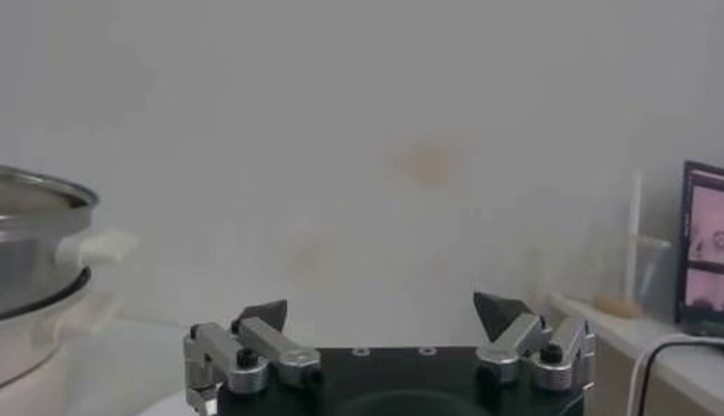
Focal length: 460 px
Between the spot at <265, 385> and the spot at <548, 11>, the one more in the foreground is the spot at <265, 385>.
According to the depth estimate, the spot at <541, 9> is 727mm from the camera.
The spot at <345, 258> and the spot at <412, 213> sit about 129mm from each other.
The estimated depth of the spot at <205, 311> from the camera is 722mm.
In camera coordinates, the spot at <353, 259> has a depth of 742mm.
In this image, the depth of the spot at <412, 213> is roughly 744mm.
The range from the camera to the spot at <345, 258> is 740mm.
